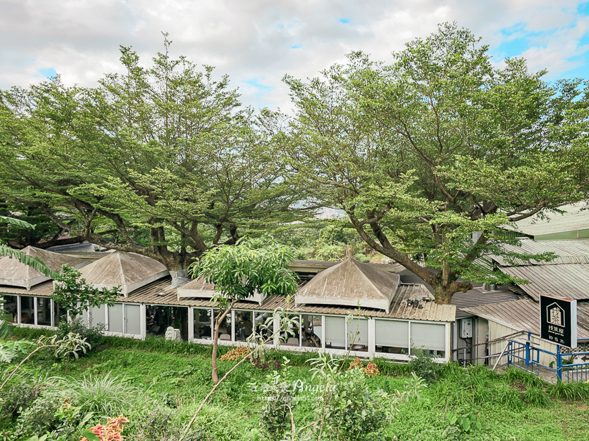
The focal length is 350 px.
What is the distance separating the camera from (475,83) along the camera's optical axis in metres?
11.8

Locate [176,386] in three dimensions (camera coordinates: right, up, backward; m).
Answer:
(-3.29, -4.62, -9.73)

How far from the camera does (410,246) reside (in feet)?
49.1

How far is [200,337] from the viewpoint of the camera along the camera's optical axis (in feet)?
44.2

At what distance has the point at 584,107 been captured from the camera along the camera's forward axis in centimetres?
1173

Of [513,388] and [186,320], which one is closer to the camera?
[513,388]

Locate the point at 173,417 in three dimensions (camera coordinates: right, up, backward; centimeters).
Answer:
(-198, -322, -573)

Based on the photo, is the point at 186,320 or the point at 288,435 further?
the point at 186,320

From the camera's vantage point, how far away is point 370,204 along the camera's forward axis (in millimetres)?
12861

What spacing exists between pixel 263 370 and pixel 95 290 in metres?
6.60

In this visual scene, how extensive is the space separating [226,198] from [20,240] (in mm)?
15672

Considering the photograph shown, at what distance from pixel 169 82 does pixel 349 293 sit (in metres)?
12.9

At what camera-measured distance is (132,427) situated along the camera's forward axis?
19.9ft

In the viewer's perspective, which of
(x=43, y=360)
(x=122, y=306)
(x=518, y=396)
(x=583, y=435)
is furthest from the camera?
(x=122, y=306)

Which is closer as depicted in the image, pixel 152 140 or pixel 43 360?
pixel 43 360

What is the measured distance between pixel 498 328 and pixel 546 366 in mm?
2071

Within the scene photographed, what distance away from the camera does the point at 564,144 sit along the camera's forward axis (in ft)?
37.1

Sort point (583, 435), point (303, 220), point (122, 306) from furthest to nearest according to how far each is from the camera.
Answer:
point (303, 220)
point (122, 306)
point (583, 435)

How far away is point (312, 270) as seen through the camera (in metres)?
16.1

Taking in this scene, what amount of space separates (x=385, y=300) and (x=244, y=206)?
8.21 metres

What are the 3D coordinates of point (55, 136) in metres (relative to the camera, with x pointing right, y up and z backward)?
(-11.49, 4.03, -16.81)

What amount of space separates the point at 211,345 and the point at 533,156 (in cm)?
1277

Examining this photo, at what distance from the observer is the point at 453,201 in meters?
13.6
